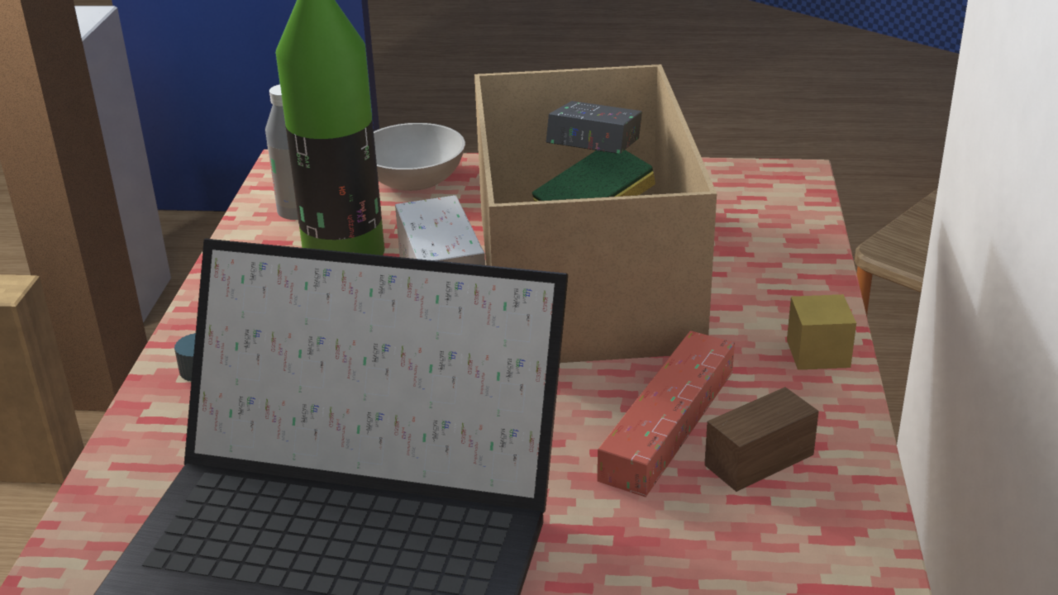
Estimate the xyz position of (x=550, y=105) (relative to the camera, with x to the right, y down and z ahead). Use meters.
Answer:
(0.024, -0.207, 1.406)

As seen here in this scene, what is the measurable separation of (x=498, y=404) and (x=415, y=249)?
265 mm

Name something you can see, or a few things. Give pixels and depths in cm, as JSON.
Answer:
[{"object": "block", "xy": [760, 438], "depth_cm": 104.9}, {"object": "laptop", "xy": [357, 429], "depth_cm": 106.2}]

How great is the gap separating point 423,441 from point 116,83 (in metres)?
2.066

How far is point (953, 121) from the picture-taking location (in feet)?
4.994

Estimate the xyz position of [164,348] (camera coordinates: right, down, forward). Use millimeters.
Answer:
(-352, 49, 1263)

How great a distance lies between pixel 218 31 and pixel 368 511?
95.76 inches

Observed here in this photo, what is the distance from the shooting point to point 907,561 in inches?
39.05

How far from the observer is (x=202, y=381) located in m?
1.090

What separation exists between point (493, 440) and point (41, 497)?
1770mm

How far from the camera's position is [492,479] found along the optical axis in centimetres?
104.0

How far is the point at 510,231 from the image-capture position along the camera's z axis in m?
1.147

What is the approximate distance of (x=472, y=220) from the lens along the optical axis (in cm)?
146.7

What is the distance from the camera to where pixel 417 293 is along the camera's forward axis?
1.051 meters

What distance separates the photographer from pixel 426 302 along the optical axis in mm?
1050

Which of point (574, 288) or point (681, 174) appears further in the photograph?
point (681, 174)

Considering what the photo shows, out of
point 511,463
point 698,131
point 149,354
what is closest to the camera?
point 511,463
